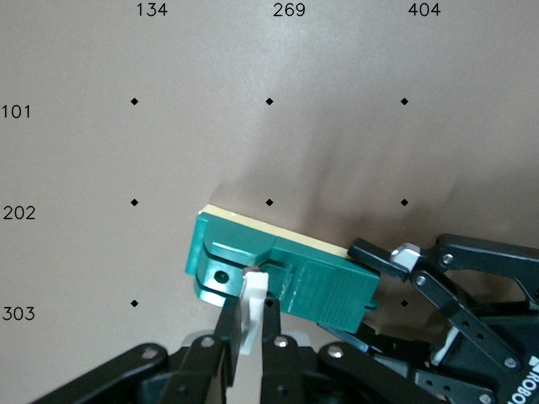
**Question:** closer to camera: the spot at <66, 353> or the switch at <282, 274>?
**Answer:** The switch at <282, 274>

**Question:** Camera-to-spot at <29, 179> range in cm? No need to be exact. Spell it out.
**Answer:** Twenty-four centimetres

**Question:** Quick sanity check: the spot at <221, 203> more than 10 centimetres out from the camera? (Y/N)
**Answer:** Y

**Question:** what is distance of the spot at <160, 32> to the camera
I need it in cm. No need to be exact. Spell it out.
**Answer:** Twenty centimetres

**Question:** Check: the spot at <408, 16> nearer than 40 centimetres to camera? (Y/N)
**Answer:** Y

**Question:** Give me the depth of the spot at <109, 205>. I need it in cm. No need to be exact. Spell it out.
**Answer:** Twenty-three centimetres

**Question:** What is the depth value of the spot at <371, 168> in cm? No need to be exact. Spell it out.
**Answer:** Twenty centimetres

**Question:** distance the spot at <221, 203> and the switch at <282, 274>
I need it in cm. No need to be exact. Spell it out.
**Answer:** Six centimetres

